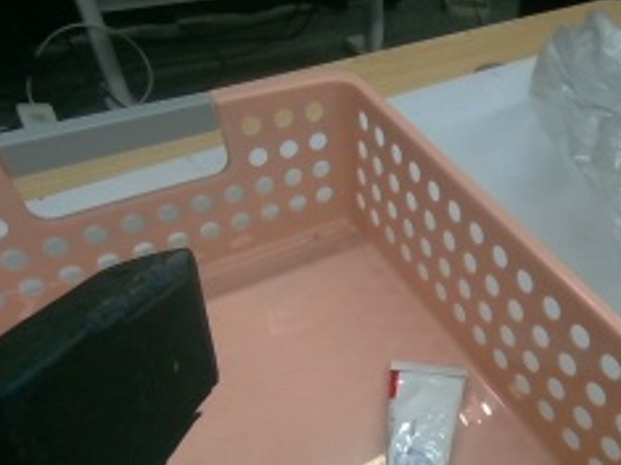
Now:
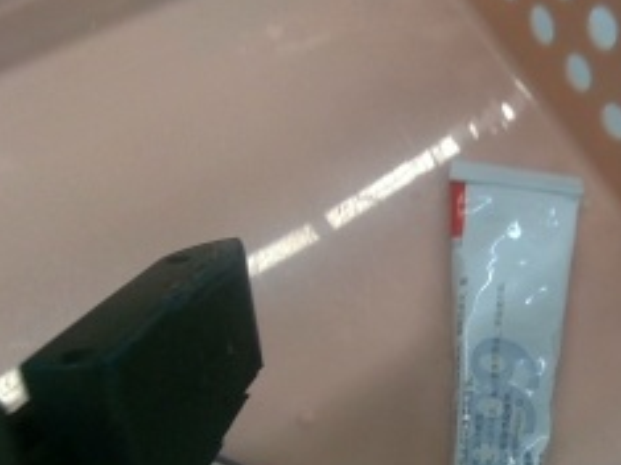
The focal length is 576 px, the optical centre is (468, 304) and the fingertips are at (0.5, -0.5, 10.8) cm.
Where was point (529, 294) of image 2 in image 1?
[431, 424]
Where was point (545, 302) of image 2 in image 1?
[441, 428]
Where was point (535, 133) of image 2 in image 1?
[444, 349]
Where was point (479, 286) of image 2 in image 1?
[402, 421]
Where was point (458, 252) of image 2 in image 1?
[391, 406]
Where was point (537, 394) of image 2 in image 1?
out of view
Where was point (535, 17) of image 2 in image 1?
[437, 288]
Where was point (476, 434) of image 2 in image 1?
out of view
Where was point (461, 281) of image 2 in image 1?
[391, 419]
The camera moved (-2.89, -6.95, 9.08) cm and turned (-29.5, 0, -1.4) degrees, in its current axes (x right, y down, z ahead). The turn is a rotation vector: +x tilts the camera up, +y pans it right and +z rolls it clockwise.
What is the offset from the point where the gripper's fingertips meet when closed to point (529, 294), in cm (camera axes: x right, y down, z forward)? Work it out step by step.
In image 1: (431, 424)
Lens distortion: small
With the camera's turn undone = (431, 424) rotated by (29.5, 0, 1.4) degrees = (431, 119)
Disparity in y = 119 - 294 = -175 px
Pixels from centre = 119 - 304 = -185 px
Depth = (focal length * move down - pixels from centre * move ahead) / disparity = (576 * (-6.95) - (-185) * 9.08) / (-175) = (-4003.2 - (-1679.8)) / (-175) = -2323.4 / (-175) = 13.3 cm
Right of the camera = (x - centre x) * depth / focal length = (529 - 468) * 13.3 / 576 = 1.4 cm
Down from the camera = (y - centre y) * depth / focal length = (294 - 304) * 13.3 / 576 = -0.2 cm
From the fingertips = (right, down, depth) - fingertips = (1.4, -0.2, 13.3) - (0.5, -0.5, 10.8) = (0.9, 0.3, 2.5) cm
Between the fingers? no
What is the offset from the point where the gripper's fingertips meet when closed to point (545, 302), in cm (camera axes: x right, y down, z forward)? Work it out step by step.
In image 1: (441, 428)
Lens distortion: small
With the camera's turn undone = (441, 428) rotated by (29.5, 0, 1.4) degrees = (441, 123)
Disparity in y = 123 - 302 = -179 px
Pixels from centre = 123 - 304 = -181 px
Depth = (focal length * move down - pixels from centre * move ahead) / disparity = (576 * (-6.95) - (-181) * 9.08) / (-179) = (-4003.2 - (-1643.48)) / (-179) = -2359.72 / (-179) = 13.2 cm
Right of the camera = (x - centre x) * depth / focal length = (545 - 468) * 13.2 / 576 = 1.8 cm
Down from the camera = (y - centre y) * depth / focal length = (302 - 304) * 13.2 / 576 = 0.0 cm
From the fingertips = (right, down, depth) - fingertips = (1.8, 0.0, 13.2) - (0.5, -0.5, 10.8) = (1.3, 0.5, 2.4) cm
Between the fingers? no
